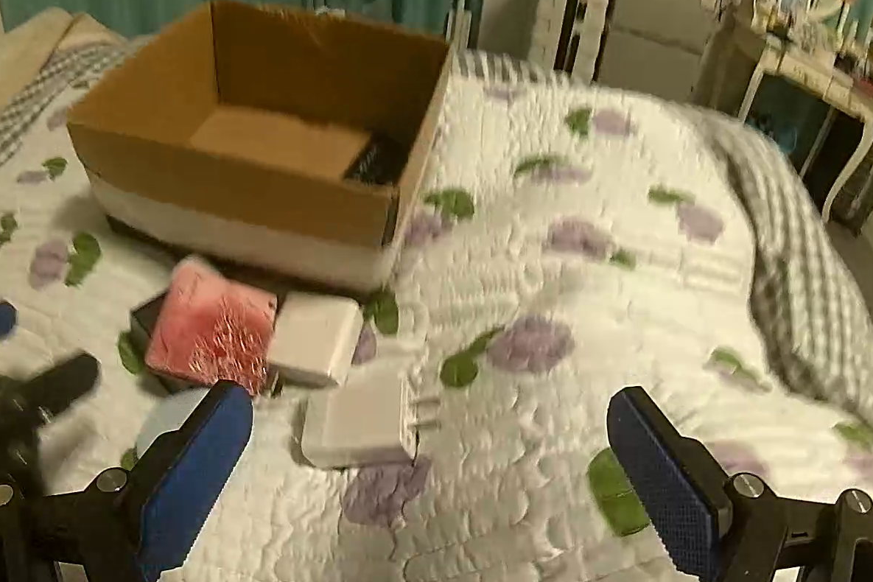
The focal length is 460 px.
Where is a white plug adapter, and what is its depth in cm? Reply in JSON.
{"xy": [362, 423], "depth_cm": 20.0}
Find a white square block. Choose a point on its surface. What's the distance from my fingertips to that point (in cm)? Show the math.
Where the fingertips would meet: pixel (434, 383), depth ≈ 12.9 cm
White square block: pixel (314, 334), depth ≈ 25.4 cm
Ahead = object depth - fingertip depth = 25.4 - 12.9 = 12.5 cm
Right of the fingertips ≈ -6.8 cm
Down from the fingertips ≈ 0.8 cm
Straight-line distance = √(ahead² + right² + down²) = √(12.5² + (-6.8)² + 0.8²) = 14.3 cm
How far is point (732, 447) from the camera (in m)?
0.142
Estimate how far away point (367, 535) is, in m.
0.170
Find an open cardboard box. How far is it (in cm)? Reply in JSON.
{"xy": [256, 176], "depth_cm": 21.0}
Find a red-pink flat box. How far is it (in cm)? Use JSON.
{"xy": [211, 327], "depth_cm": 22.9}
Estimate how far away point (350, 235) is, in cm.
23.4
